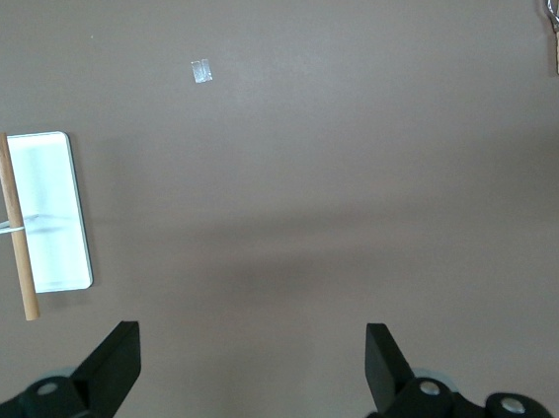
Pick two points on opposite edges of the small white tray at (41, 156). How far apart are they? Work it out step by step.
Real size ≈ 24.1 cm
Opposite edges: (37, 134), (66, 290)
Size in the image = sqrt((66 - 37)^2 + (290 - 134)^2) = 159 px
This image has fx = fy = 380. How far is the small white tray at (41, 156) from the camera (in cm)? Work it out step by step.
Depth = focal length * real size / size in the image = 380 * 24.1 / 159 = 57.6 cm
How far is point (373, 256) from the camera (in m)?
0.586
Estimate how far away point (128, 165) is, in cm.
56.6
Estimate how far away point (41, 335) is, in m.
0.605
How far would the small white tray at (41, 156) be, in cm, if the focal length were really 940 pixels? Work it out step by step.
Depth = focal length * real size / size in the image = 940 * 24.1 / 159 = 142.5 cm
